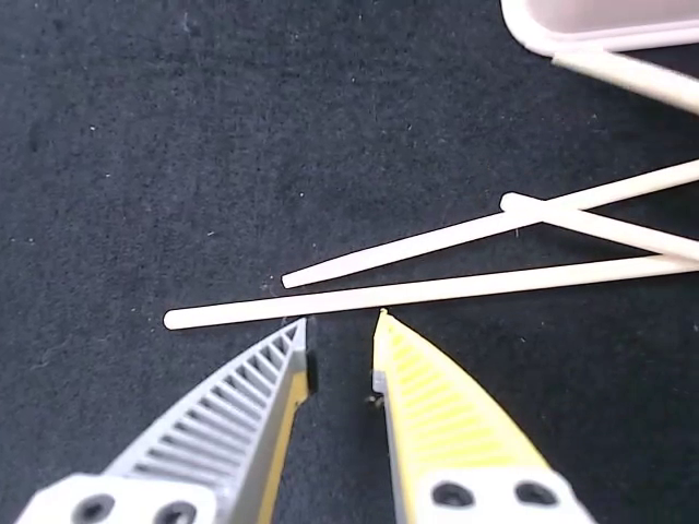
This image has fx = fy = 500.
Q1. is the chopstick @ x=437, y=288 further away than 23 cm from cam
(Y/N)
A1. N

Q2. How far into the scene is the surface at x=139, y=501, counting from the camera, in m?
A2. 0.07 m

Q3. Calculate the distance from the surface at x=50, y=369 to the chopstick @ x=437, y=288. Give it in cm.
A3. 12 cm

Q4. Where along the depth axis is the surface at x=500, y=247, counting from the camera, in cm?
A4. 15 cm

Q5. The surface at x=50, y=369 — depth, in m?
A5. 0.15 m

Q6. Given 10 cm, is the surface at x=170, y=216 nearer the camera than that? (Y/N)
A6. N

